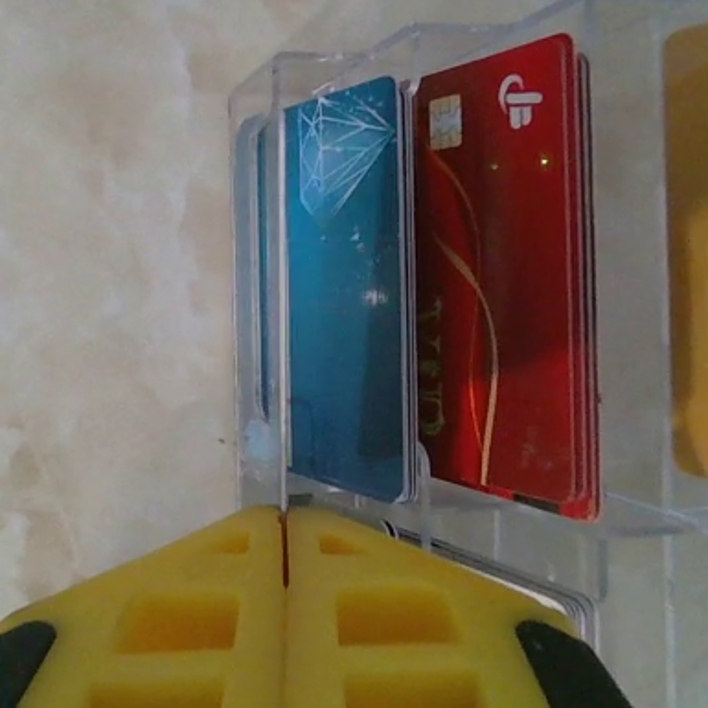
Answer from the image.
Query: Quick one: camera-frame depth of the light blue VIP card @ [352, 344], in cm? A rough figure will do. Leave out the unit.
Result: 15
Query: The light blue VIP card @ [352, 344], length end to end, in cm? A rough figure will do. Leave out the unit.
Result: 9
